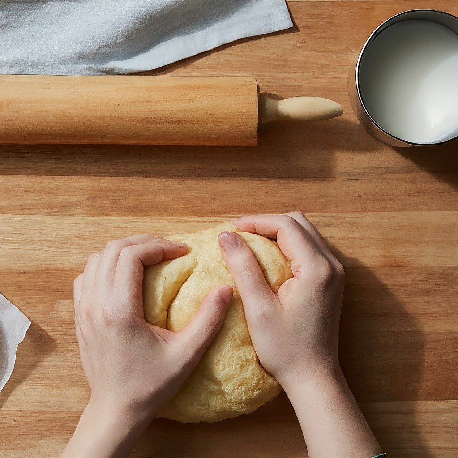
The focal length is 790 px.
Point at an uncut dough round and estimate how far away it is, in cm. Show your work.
Location: (231, 345)
Edges: (203, 232), (221, 418)
Apparent span = √((221 − 203)² + (418 − 232)²) = 187 px
True span ≈ 16.4 cm
Depth = focal length × true span / apparent span = 790 × 16.4 / 187 = 69.3 cm
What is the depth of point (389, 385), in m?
0.763
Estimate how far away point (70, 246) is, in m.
0.768
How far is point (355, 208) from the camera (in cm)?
77.3
